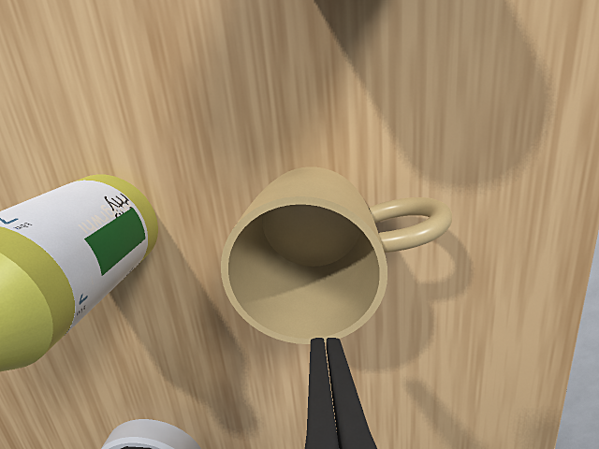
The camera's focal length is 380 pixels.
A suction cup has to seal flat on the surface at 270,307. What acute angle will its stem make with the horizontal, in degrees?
1 degree
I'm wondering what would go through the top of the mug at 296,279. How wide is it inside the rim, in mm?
70 mm
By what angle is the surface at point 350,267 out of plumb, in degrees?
5 degrees
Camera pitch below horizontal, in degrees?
68 degrees
